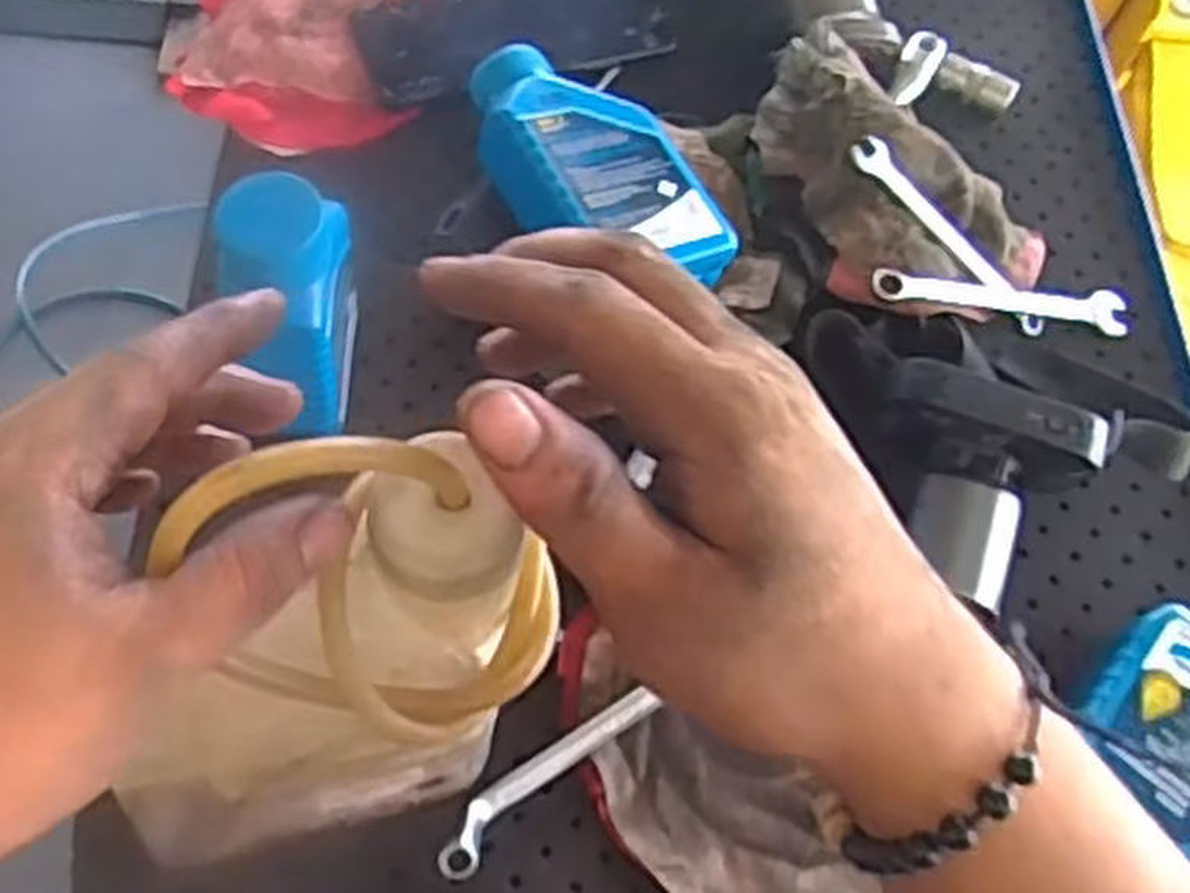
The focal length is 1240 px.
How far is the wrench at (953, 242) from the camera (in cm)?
57.7
